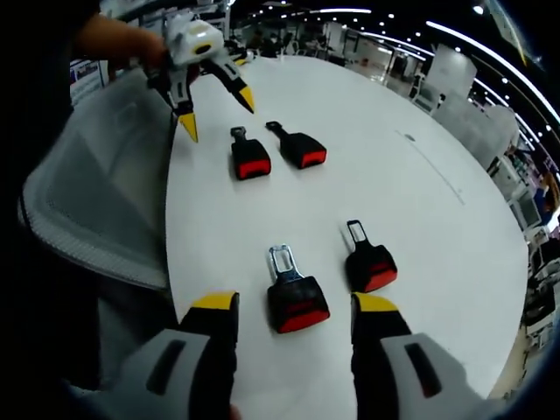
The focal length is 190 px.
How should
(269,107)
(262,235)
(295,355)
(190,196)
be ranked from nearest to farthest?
(295,355)
(262,235)
(190,196)
(269,107)

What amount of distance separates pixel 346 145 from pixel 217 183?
25.3 centimetres

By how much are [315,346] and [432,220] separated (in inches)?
10.89

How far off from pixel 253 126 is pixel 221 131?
0.216ft

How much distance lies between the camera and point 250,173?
0.246 metres

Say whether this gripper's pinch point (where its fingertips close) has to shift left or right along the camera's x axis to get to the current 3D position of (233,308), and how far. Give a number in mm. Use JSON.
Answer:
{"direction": "left", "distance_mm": 32}

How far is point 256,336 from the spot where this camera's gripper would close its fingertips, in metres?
0.067

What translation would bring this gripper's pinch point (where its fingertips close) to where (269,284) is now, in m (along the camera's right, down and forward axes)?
(-0.021, 0.010, 0.053)

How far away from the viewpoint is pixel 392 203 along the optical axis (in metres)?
0.259

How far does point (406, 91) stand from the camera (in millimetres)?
3116

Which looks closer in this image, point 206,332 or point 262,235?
point 206,332

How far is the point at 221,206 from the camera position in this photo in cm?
22.9

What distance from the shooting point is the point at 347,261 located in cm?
19.1

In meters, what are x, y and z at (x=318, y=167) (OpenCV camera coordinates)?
(0.051, -0.075, 0.287)

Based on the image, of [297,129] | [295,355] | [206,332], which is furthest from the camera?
[297,129]

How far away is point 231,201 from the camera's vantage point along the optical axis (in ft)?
0.766

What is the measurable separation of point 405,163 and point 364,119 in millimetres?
190

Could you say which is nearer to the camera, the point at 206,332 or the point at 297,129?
the point at 206,332

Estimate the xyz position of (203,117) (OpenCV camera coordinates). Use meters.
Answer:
(-0.198, -0.232, 0.369)

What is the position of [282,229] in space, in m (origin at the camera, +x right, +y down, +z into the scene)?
(-0.004, 0.018, 0.217)

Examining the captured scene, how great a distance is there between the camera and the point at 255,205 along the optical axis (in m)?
0.234

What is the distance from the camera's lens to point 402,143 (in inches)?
15.36

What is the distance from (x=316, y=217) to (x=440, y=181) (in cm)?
35.5

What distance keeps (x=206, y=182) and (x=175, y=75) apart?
17.9 cm

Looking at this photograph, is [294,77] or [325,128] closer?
[325,128]

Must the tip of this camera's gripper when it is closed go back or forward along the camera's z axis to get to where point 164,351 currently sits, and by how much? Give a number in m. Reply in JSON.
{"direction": "back", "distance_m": 0.082}

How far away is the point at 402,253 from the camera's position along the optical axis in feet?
0.689
